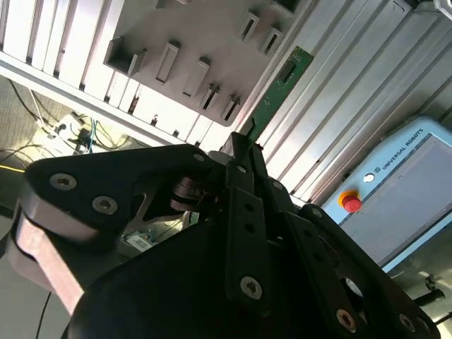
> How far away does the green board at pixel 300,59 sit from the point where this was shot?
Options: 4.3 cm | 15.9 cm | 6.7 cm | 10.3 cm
15.9 cm
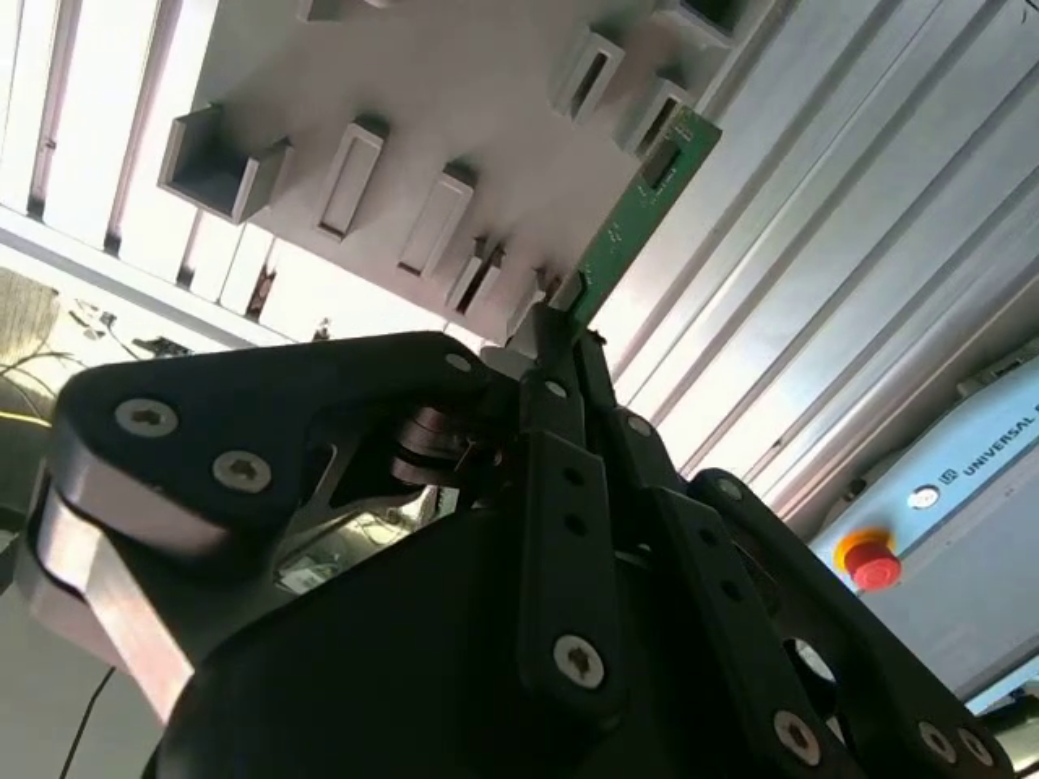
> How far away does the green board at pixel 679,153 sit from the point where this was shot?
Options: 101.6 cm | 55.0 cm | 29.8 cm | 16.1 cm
16.1 cm
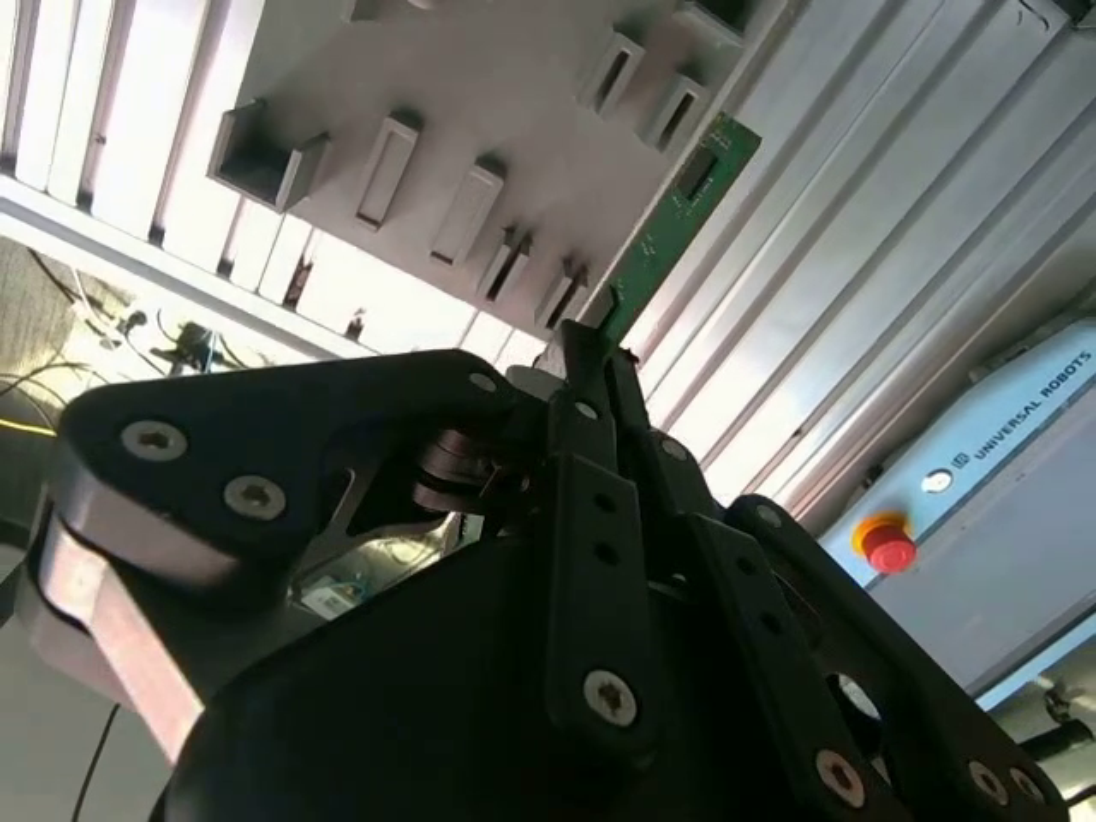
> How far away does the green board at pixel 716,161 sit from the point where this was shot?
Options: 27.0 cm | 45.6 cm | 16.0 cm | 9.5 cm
16.0 cm
